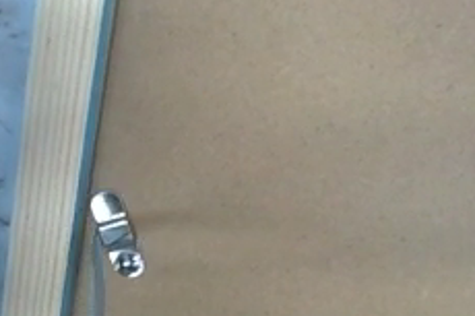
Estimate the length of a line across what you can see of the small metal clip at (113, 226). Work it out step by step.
Physical size ~ 2.4 cm
Endpoints: (99, 191), (133, 277)
Size in pixels = sqrt((133 - 99)**2 + (277 - 191)**2) = 92 px
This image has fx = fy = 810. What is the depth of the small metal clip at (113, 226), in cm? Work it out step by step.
Distance = focal length * physical size / size in pixels = 810 * 2.4 / 92 = 21.1 cm
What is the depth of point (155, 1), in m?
0.181
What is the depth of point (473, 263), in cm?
19.4
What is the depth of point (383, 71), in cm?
18.0
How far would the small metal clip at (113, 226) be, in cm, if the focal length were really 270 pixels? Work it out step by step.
Distance = focal length * physical size / size in pixels = 270 * 2.4 / 92 = 7.0 cm
